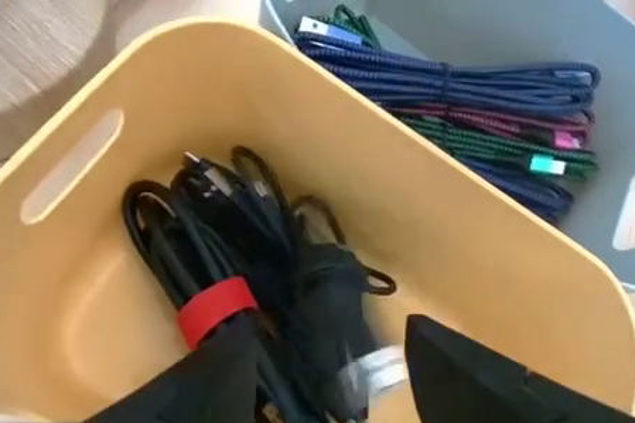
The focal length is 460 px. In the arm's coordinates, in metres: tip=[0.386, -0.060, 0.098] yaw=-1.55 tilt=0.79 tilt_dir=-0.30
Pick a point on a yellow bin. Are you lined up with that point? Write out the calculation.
Yellow bin: at (40, 330)
Going straight down, the gripper lands at: (269, 375)
Error right in the image ≈ -0.080 m
Error up in the image ≈ 0.014 m
Image right, in the arm's axes = (cos(yaw), sin(yaw)) = (cos(-1.55), sin(-1.55)) = (0.021, -1.000)
Image up, in the arm's axes = (-sin(yaw), cos(yaw)) = (1.000, 0.021)
Move = error right * image right + error up * image up = -0.080 * (0.021, -1.000) + 0.014 * (1.000, 0.021) = (0.012, 0.080) m
Target = tip + move = (0.386, -0.060) + (0.012, 0.080) = (0.398, 0.020) m
Distance to move = sqrt(0.012^2 + 0.080^2) = 0.081 m
Lined up (within 0.02 m)? 0.081 >= 0.02, so no
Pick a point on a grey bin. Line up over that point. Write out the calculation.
Grey bin: at (464, 33)
Going straight down, the gripper lands at: (269, 375)
Error right in the image ≈ 0.108 m
Error up in the image ≈ 0.194 m
Image right, in the arm's axes = (cos(yaw), sin(yaw)) = (cos(-1.55), sin(-1.55)) = (0.021, -1.000)
Image up, in the arm's axes = (-sin(yaw), cos(yaw)) = (1.000, 0.021)
Move = error right * image right + error up * image up = 0.108 * (0.021, -1.000) + 0.194 * (1.000, 0.021) = (0.196, -0.104) m
Target = tip + move = (0.386, -0.060) + (0.196, -0.104) = (0.582, -0.164) m
Distance to move = sqrt(0.196^2 + (-0.104)^2) = 0.222 m
Already lined up (within 0.02 m)? 0.222 >= 0.02, so no
